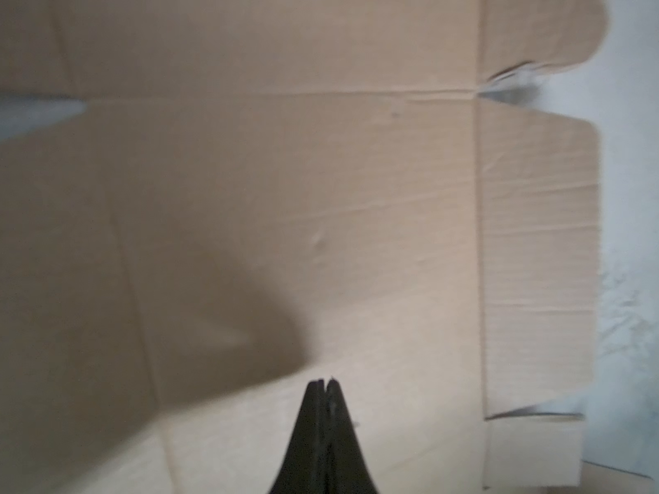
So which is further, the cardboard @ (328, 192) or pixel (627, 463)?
My answer is pixel (627, 463).

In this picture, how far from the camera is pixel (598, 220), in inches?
About 5.7 in from the camera.

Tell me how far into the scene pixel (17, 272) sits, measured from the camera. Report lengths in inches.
Estimated at 3.0 in.

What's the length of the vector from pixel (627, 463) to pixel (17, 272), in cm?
Around 39.3 cm, point to point.

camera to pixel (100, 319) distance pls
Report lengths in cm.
About 8.7 cm from the camera.

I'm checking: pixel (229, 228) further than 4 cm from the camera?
Yep

